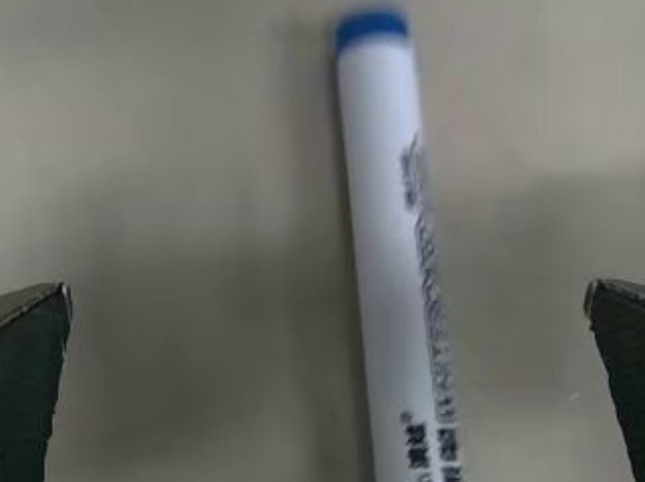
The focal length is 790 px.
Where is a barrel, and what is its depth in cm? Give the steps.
Pixel: (406, 360)
Endpoints: (359, 369), (449, 360)
Apparent size = sqrt((449 - 359)^2 + (369 - 360)^2) = 90 px
Actual size: about 1.4 cm
Depth = focal length * actual size / apparent size = 790 * 1.4 / 90 = 12.3 cm
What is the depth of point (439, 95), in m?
0.14
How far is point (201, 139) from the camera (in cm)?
13.5
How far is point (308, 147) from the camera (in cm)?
13.5
